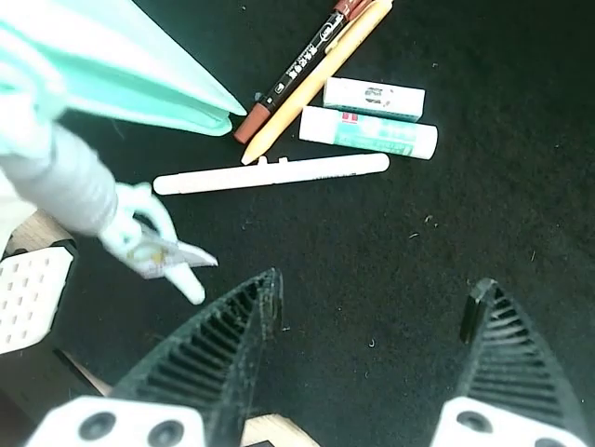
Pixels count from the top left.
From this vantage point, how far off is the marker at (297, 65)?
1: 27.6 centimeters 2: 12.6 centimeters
1
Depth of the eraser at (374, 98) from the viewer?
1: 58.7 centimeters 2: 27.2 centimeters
2
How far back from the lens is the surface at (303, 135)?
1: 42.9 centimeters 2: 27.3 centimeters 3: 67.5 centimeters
2
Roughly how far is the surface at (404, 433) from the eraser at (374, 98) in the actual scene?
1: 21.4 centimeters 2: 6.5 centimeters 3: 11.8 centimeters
1
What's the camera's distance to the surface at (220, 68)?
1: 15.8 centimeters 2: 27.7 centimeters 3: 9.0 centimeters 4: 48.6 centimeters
2
